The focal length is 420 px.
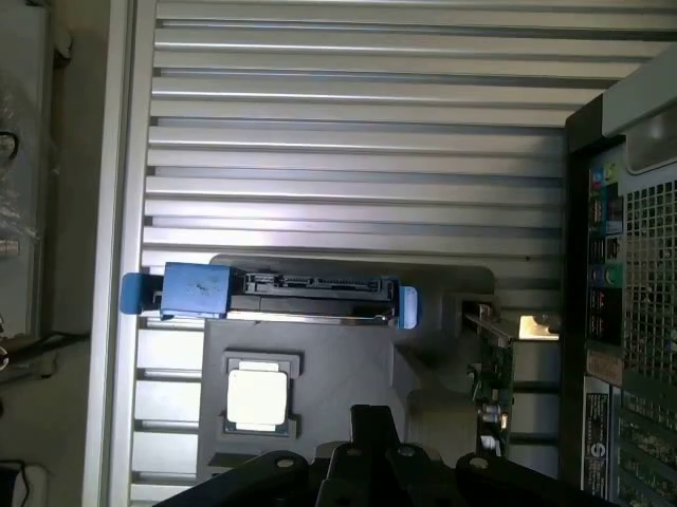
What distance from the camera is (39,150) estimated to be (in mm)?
1113

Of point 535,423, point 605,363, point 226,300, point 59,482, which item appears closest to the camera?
point 226,300

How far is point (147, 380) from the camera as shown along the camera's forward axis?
0.323 meters

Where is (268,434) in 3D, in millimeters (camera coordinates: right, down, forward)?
(-50, 128, 301)

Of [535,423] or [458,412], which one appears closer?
[458,412]

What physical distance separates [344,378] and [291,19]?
0.939 ft

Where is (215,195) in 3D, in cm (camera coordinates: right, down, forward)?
(-9.7, -5.0, 32.9)

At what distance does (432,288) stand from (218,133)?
0.678ft

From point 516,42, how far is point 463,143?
92 mm

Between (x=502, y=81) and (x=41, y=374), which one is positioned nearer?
(x=502, y=81)

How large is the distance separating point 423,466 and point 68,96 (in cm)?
152.2

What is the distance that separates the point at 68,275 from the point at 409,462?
138.8cm

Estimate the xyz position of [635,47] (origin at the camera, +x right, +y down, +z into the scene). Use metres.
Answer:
(0.235, -0.167, 0.326)

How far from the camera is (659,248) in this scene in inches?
9.16

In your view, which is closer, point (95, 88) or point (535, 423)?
point (535, 423)

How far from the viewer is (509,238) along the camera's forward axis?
321 millimetres

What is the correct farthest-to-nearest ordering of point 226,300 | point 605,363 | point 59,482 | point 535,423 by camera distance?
point 59,482, point 535,423, point 605,363, point 226,300

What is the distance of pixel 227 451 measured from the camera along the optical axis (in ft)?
1.016

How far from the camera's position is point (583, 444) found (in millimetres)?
295

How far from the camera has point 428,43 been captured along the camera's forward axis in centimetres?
32.7

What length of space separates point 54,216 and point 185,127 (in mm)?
1151

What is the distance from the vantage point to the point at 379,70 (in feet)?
1.075

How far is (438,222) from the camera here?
32.2cm
